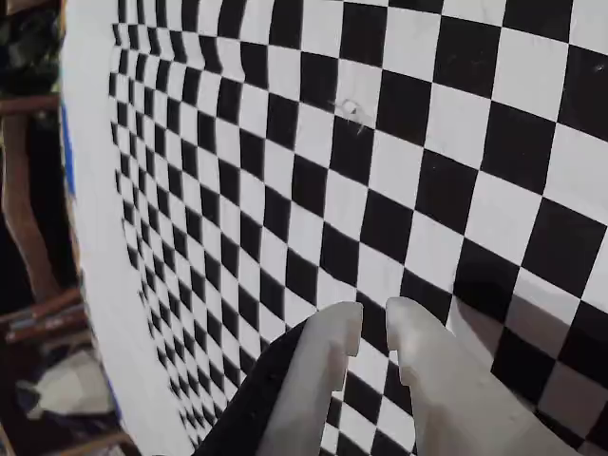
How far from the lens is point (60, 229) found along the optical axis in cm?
75.7

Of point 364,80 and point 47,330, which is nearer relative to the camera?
point 364,80

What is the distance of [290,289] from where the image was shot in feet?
0.728

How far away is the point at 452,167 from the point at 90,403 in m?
1.314

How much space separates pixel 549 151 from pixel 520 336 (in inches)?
2.14

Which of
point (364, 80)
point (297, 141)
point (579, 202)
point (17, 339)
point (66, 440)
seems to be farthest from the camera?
point (66, 440)

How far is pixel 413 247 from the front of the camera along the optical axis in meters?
0.165

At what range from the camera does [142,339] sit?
1.465 ft

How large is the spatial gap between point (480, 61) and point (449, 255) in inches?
2.31

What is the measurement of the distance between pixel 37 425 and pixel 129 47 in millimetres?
1241

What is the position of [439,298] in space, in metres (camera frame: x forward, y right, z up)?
(0.161, 0.031, -0.023)

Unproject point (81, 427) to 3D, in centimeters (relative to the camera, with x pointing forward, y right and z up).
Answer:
(113.9, -70.7, -55.0)

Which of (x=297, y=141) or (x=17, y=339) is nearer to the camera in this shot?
(x=297, y=141)

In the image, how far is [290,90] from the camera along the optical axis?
0.192 meters

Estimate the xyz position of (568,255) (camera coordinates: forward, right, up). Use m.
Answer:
(0.123, 0.058, -0.008)

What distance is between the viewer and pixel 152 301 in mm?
388

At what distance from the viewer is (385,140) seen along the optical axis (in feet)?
0.534

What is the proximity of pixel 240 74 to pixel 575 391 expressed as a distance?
0.592ft

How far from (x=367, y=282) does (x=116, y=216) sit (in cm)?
30.5

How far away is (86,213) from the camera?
0.506 metres

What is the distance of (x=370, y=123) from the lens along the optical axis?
16.5cm

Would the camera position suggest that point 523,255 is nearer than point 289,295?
Yes

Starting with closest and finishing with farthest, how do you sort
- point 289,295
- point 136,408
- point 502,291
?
point 502,291 < point 289,295 < point 136,408
